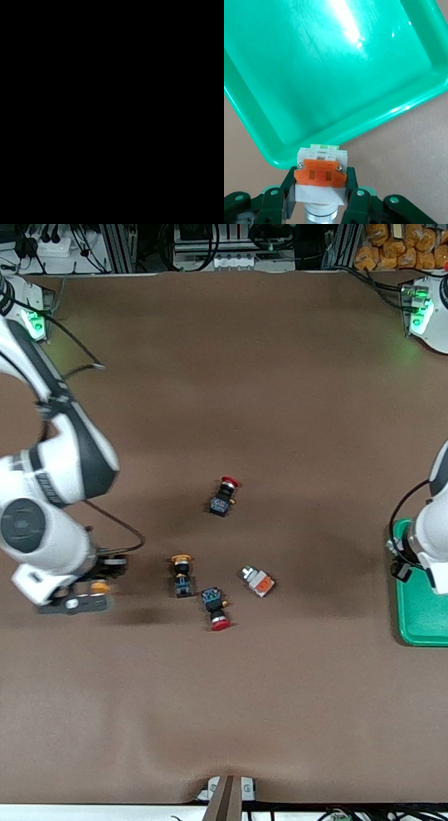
From the viewpoint of this photo, the white-grey button at pixel (321, 177) is 129 millimetres away.
The depth of pixel (277, 179) is 277 millimetres.
Of pixel (267, 196) and pixel (369, 155), the more distant from the viewpoint is pixel (369, 155).
In camera coordinates, pixel (335, 78) has a depth of 233 millimetres.
The camera sees pixel (310, 113) at a depth of 247 millimetres.
